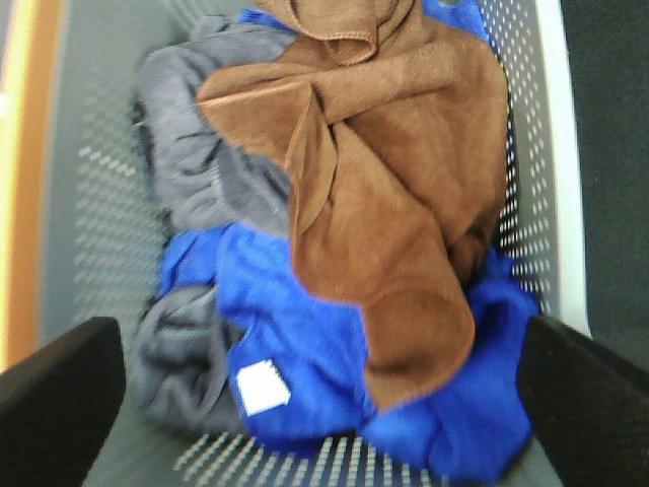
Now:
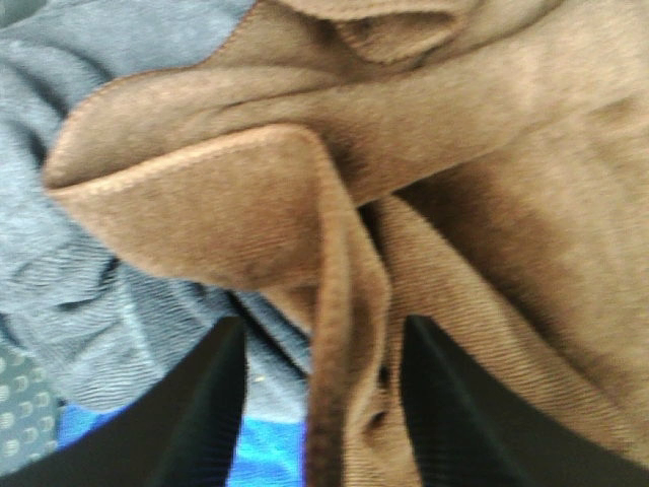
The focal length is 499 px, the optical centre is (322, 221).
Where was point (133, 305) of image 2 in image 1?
[219, 174]
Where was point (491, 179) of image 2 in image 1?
[386, 116]
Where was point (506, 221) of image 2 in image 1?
[392, 135]
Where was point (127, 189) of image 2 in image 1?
[230, 103]
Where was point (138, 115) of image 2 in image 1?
[237, 78]
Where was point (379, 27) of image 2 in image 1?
[343, 48]
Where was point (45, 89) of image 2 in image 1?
[196, 68]
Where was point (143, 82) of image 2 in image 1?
[240, 66]
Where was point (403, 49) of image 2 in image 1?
[353, 59]
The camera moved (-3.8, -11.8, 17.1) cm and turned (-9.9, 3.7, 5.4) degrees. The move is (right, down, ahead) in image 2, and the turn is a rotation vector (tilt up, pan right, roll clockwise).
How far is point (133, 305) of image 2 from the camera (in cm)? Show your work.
In image 1: (219, 174)
Lens distortion: small
With the camera's turn undone = (219, 174) rotated by (9.9, -3.7, -5.4) degrees = (173, 95)
Parallax in y = 95 - 305 = -210 px
Pixels from centre = 95 - 221 = -126 px
Depth = (focal length × move down - pixels from centre × move ahead) / parallax = (499 × (-11.8) - (-126) × 17.1) / (-210) = (-5888.2 - (-2154.6)) / (-210) = -3733.6 / (-210) = 17.8 cm
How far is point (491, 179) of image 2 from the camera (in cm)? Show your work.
In image 1: (386, 116)
Lens distortion: small
With the camera's turn undone = (386, 116) rotated by (9.9, -3.7, -5.4) degrees = (341, 18)
Parallax in y = 18 - 179 = -161 px
Pixels from centre = 18 - 221 = -203 px
Depth = (focal length × move down - pixels from centre × move ahead) / parallax = (499 × (-11.8) - (-203) × 17.1) / (-161) = (-5888.2 - (-3471.3)) / (-161) = -2416.9 / (-161) = 15.0 cm
